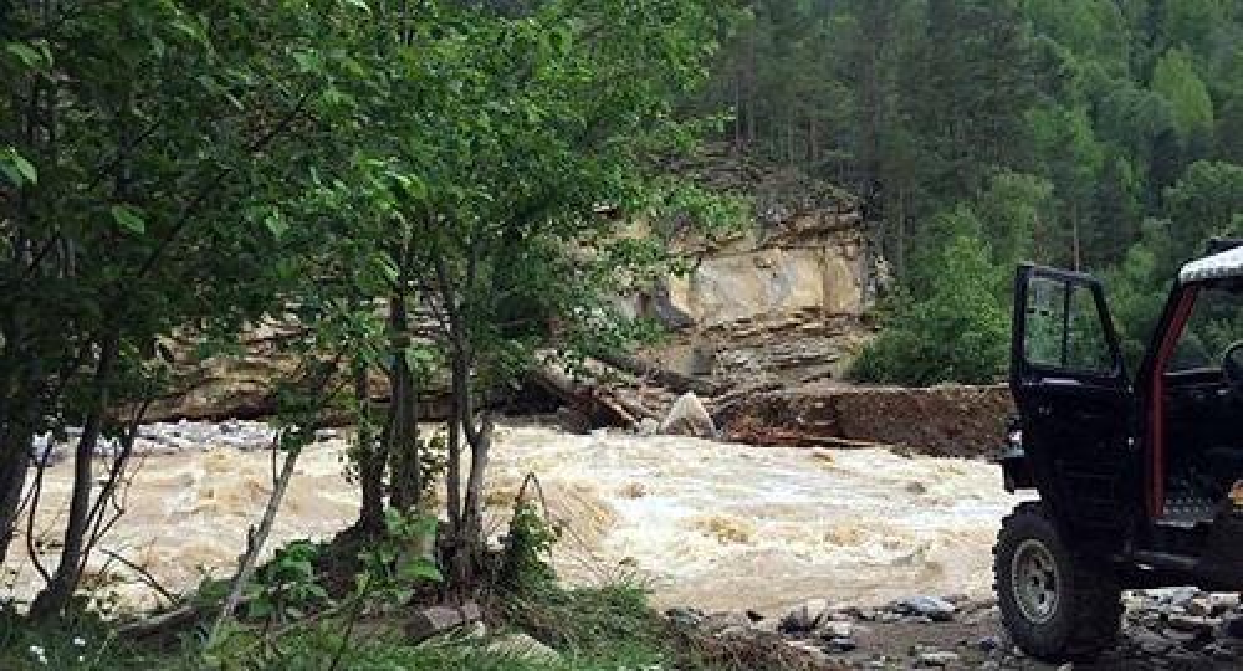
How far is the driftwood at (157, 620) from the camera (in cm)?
511.3
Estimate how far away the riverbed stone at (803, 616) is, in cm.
896.5
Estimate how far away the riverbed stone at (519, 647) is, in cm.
572.7
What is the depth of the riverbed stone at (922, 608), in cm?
928.9
